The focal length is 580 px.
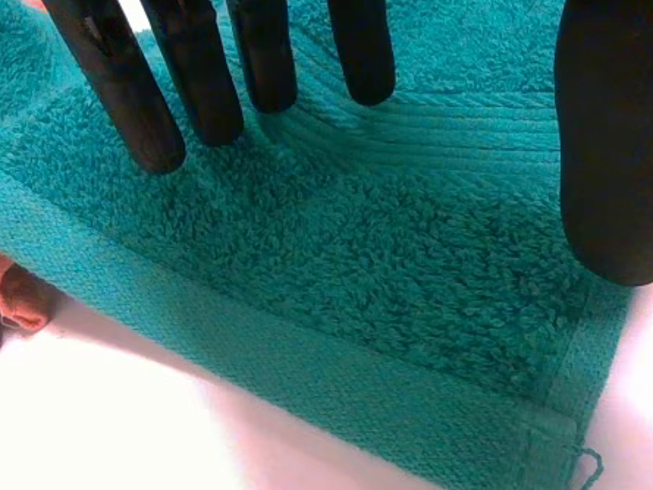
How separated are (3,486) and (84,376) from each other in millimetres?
35

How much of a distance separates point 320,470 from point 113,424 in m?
0.063

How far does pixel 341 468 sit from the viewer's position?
0.151 m

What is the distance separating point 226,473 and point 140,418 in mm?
32

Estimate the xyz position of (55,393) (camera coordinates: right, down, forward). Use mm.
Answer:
(-83, 46, 181)

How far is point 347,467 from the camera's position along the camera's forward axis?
0.494 ft

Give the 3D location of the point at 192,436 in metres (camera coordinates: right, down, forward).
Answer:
(-0.037, 0.053, 0.164)

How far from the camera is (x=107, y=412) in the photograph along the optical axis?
17.3 cm

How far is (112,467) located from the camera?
162 mm

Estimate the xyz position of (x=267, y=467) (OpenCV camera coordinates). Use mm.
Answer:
(-15, 59, 155)

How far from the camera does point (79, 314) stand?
0.646 feet

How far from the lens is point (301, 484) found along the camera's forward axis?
0.495 ft

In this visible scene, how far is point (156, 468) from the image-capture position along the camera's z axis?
0.161m

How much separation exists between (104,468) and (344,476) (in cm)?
6.7

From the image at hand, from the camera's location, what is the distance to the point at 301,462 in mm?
154

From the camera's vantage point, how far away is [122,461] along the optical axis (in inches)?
6.43
